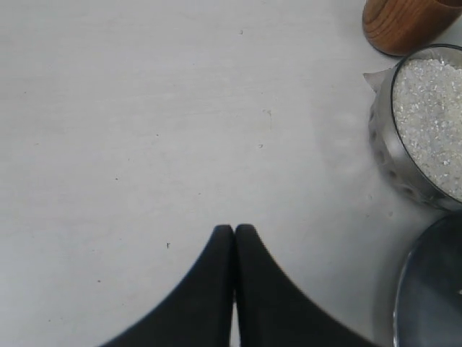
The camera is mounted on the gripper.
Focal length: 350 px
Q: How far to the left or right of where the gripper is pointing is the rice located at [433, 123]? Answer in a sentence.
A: The lateral move that lines the hand up with the rice located at [433, 123] is 0.162m right.
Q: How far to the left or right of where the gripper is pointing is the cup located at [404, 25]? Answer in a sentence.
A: The lateral move that lines the hand up with the cup located at [404, 25] is 0.158m right.
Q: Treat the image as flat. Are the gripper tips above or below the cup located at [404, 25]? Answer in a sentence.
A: In the image, the gripper tips are below the cup located at [404, 25].
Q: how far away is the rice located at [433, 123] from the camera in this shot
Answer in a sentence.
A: The range from the camera to the rice located at [433, 123] is 0.288m.
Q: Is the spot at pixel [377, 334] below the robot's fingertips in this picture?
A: Yes.
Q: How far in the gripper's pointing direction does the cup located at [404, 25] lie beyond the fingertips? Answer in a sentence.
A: In the gripper's forward direction, the gap from the tips to the cup located at [404, 25] measures 0.249m.
